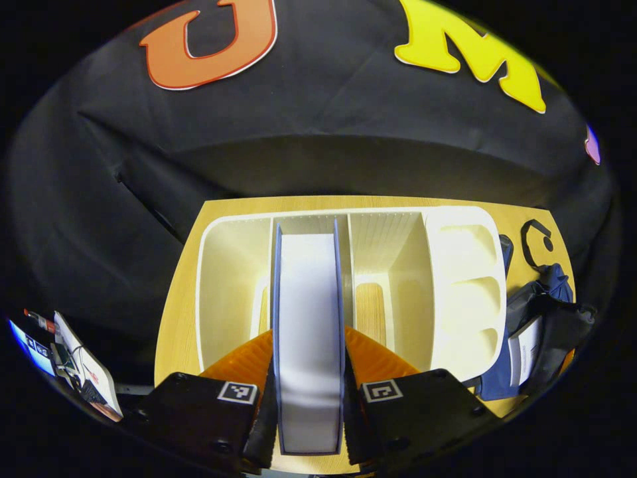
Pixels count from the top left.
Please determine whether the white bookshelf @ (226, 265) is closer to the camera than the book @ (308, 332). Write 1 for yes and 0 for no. 0
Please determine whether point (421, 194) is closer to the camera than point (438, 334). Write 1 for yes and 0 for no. 0
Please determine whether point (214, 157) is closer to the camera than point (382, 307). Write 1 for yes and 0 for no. 0
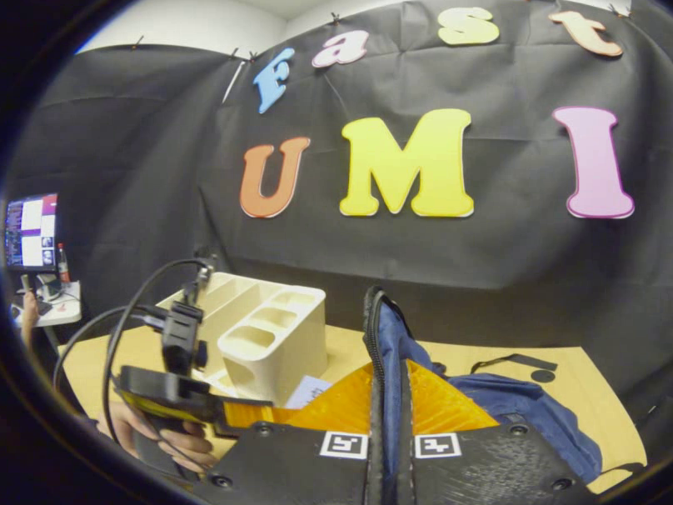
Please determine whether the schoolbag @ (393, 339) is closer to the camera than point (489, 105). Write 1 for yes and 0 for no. 1
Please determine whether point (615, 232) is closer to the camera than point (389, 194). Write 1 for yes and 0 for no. 1
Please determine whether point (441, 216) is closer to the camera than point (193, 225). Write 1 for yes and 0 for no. 1
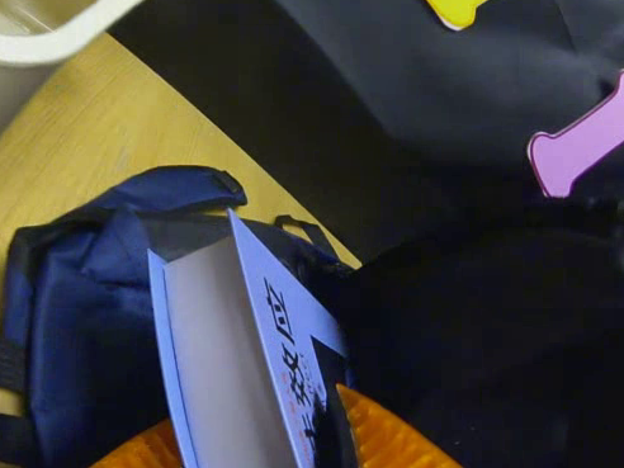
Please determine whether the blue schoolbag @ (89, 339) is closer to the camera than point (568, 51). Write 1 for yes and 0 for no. 1
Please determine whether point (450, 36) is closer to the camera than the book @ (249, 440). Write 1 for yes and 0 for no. 0
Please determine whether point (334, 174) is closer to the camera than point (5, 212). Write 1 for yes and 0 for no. 0
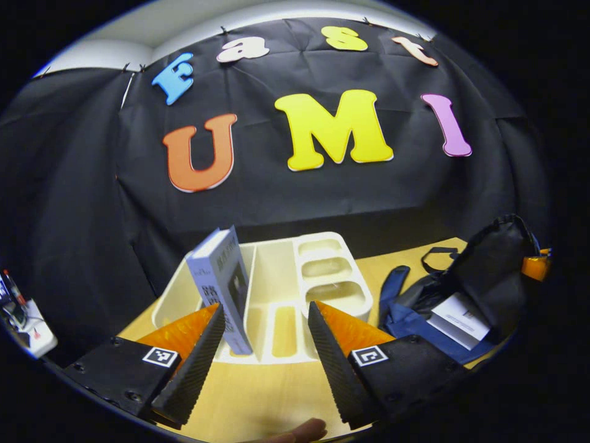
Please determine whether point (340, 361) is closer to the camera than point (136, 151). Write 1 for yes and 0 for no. 1
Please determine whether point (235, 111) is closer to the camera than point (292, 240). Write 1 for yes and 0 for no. 0
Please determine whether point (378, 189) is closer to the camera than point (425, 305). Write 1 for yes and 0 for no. 0
